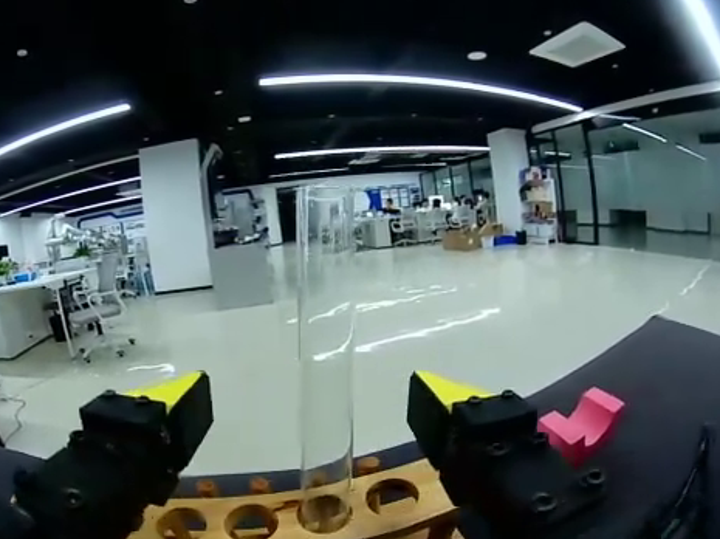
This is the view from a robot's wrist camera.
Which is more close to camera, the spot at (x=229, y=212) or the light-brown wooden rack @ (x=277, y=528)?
The light-brown wooden rack @ (x=277, y=528)

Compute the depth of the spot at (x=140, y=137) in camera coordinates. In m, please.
3.81 m

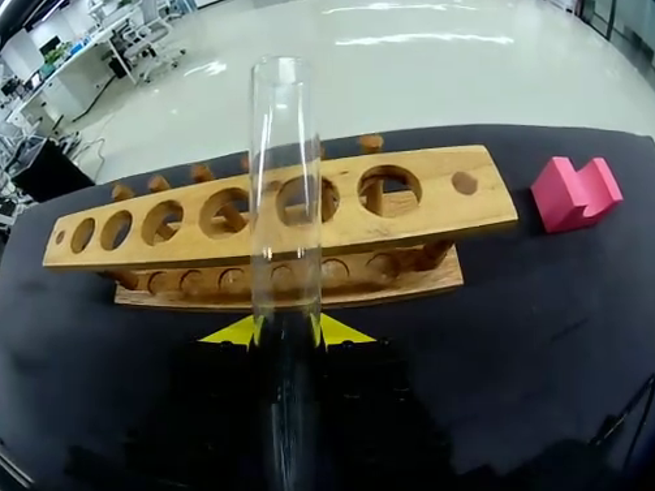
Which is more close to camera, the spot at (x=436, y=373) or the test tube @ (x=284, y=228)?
The test tube @ (x=284, y=228)

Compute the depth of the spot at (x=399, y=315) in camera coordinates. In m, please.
0.15 m

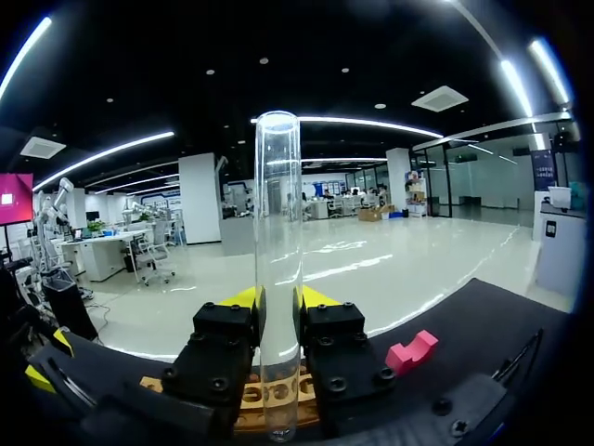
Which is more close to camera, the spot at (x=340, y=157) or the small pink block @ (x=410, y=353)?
The small pink block @ (x=410, y=353)

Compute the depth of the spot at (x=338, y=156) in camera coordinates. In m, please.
5.25 m

